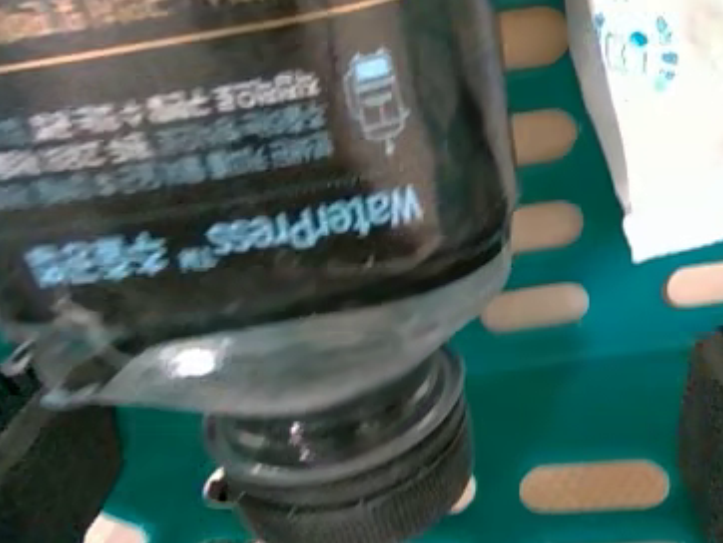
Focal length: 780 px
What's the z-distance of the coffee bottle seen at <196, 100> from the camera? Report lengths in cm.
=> 7.2
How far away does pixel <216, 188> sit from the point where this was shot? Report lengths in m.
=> 0.075
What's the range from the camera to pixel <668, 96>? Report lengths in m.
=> 0.099
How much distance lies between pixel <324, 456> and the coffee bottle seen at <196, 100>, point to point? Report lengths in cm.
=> 5.3
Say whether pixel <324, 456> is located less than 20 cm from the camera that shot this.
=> yes
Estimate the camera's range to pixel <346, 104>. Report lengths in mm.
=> 73
